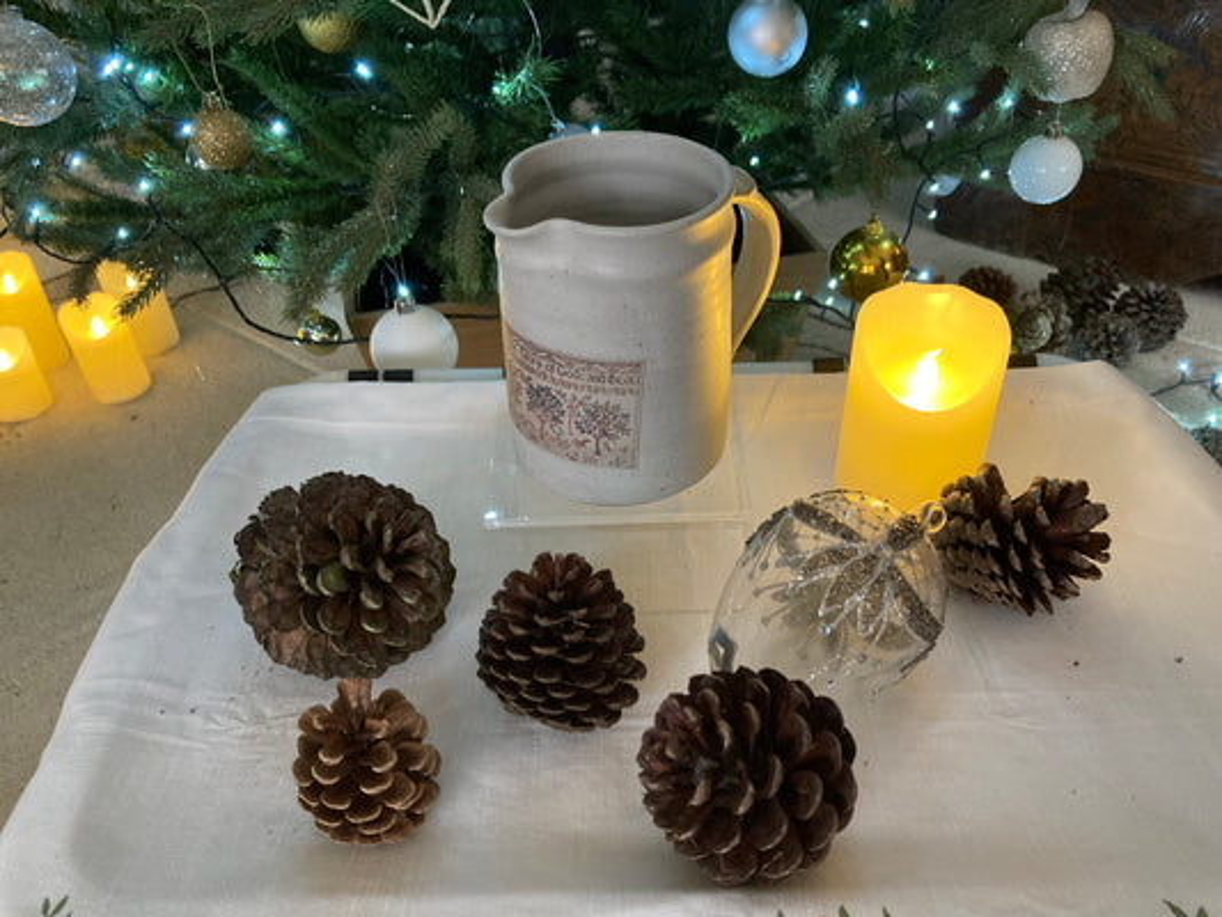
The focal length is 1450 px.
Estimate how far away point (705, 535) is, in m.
0.65
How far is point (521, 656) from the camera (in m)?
0.55
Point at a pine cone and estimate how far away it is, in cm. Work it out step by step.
Location: (342, 576)
Edge pixels: (237, 567), (452, 585)
Apparent size = √((452 - 237)² + (585 - 567)²) = 216 px
Actual size ≈ 8.3 cm
Distance from the camera = focal length · actual size / apparent size = 1450 · 8.3 / 216 = 55.7 cm
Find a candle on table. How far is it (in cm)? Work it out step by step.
Location: (920, 390)
Edge pixels: (886, 498), (954, 287)
Apparent size = √((954 - 886)² + (498 - 287)²) = 222 px
Actual size ≈ 9.6 cm
Distance from the camera = focal length · actual size / apparent size = 1450 · 9.6 / 222 = 62.7 cm
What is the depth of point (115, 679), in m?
0.58
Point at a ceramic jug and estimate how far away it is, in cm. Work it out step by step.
Location: (627, 310)
Edge pixels: (608, 503), (636, 131)
Apparent size = √((636 - 608)² + (503 - 131)²) = 373 px
Actual size ≈ 14.9 cm
Distance from the camera = focal length · actual size / apparent size = 1450 · 14.9 / 373 = 57.9 cm
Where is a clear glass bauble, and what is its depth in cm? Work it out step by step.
Location: (833, 594)
Edge pixels: (709, 633), (941, 565)
Apparent size = √((941 - 709)² + (633 - 565)²) = 242 px
Actual size ≈ 9.4 cm
Distance from the camera = focal length · actual size / apparent size = 1450 · 9.4 / 242 = 56.3 cm
